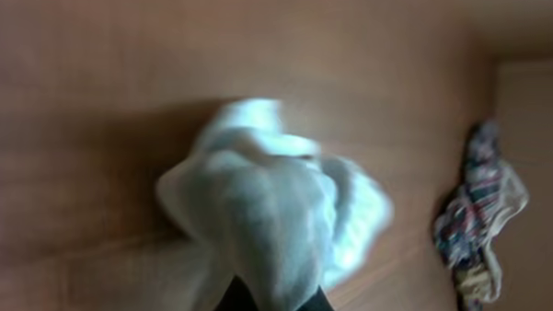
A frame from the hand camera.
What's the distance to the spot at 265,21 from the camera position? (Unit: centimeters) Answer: roughly 19.3 centimetres
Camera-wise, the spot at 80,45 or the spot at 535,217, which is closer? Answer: the spot at 80,45
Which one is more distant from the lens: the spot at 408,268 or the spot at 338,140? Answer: the spot at 408,268
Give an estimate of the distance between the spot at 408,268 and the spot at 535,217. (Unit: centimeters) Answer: roughly 57.5 centimetres
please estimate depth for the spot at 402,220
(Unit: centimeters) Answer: roughly 37.8 centimetres
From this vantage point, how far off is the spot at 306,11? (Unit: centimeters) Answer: roughly 22.1 centimetres
